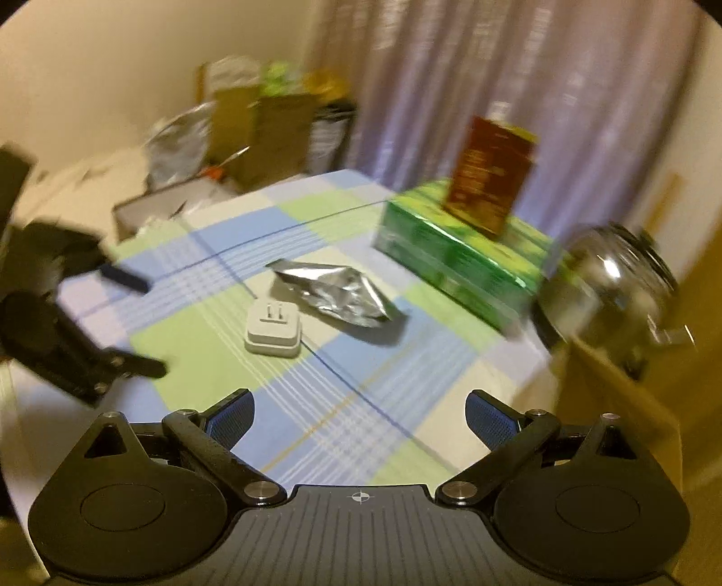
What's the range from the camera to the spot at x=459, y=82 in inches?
45

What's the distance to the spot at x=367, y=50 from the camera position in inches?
52

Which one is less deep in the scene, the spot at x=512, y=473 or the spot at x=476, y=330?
spot at x=512, y=473

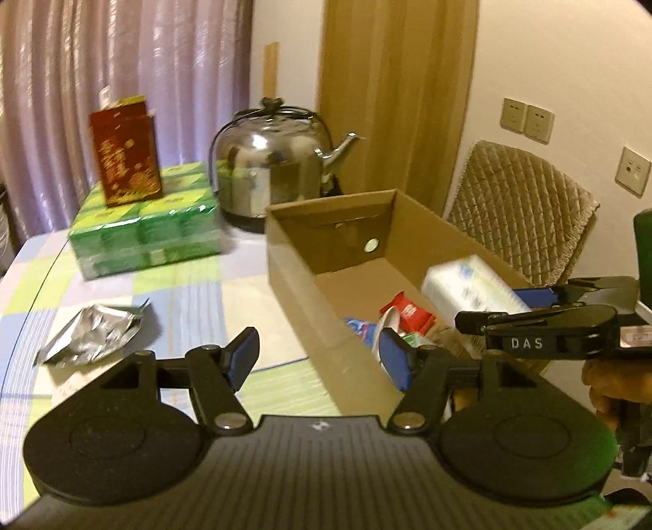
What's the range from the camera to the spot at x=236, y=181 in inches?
21

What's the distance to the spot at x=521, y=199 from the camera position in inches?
26

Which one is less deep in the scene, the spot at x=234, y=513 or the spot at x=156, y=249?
spot at x=234, y=513

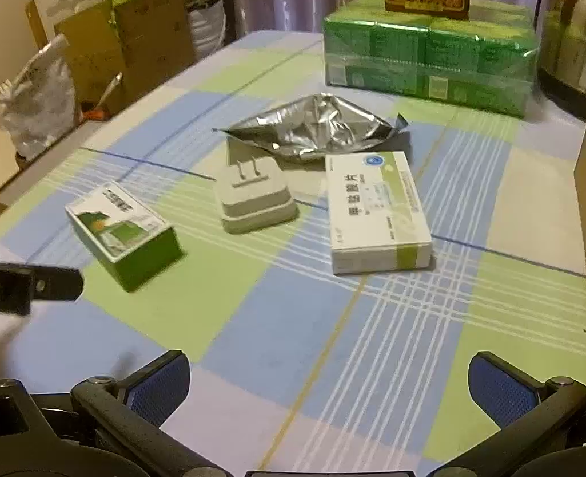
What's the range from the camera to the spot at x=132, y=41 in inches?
43

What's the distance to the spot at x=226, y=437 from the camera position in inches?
9

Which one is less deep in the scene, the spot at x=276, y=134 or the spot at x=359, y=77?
spot at x=276, y=134

